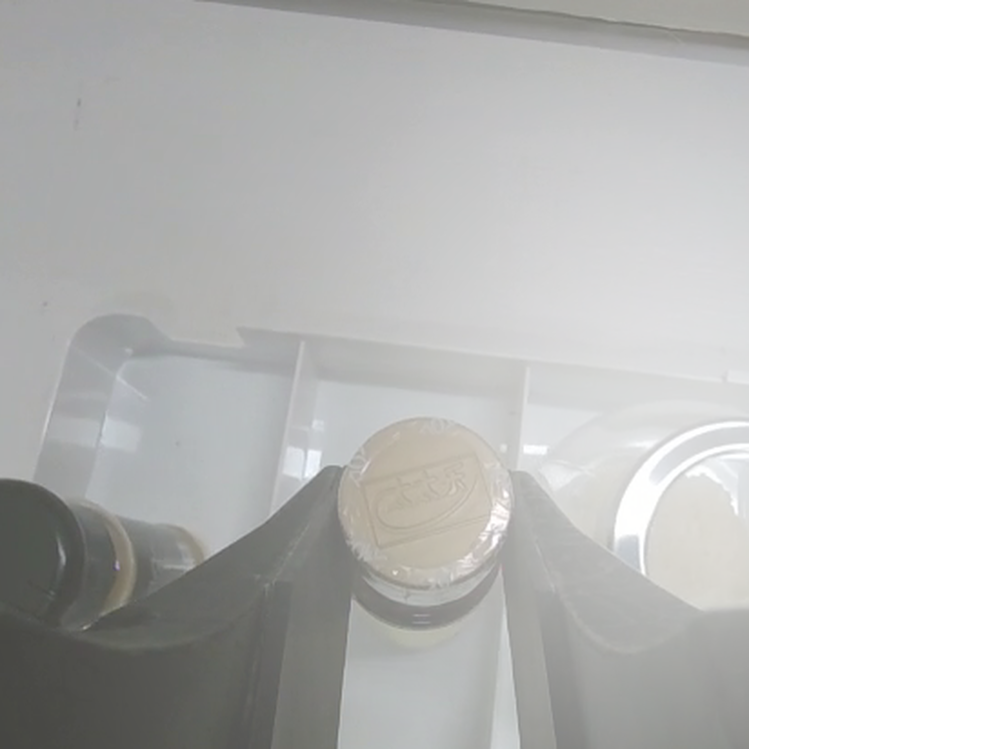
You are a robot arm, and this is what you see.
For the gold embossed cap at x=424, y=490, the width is 2.8cm.
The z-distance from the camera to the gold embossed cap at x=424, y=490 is 11.2cm.
